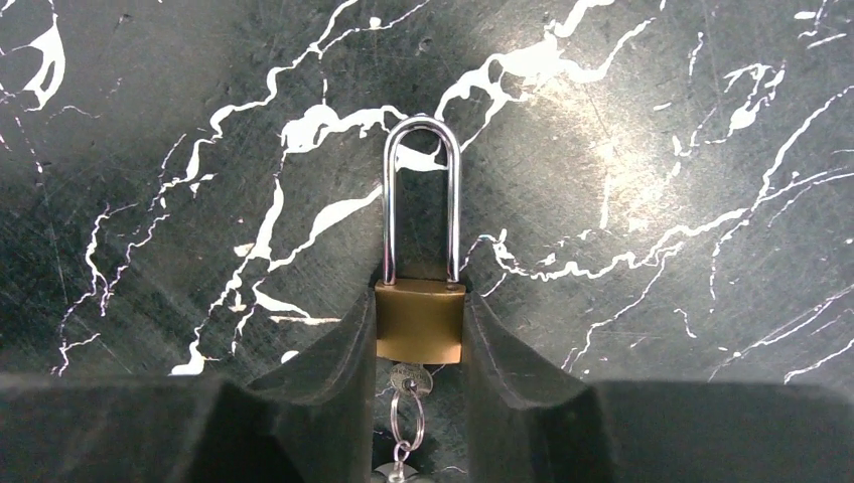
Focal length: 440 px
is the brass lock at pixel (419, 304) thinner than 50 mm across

Yep

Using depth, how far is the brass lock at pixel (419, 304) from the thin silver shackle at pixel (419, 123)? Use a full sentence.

Measured in 3D, the distance from the brass lock at pixel (419, 304) to the thin silver shackle at pixel (419, 123) is 5.7 cm.

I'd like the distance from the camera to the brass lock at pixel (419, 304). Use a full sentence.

In this image, the depth of the brass lock at pixel (419, 304) is roughly 14.1 cm.

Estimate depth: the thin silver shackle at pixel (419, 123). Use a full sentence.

From where the picture was taken, the thin silver shackle at pixel (419, 123) is about 13.6 cm away.

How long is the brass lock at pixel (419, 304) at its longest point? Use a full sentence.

From one end to the other, the brass lock at pixel (419, 304) is roughly 8.0 cm.

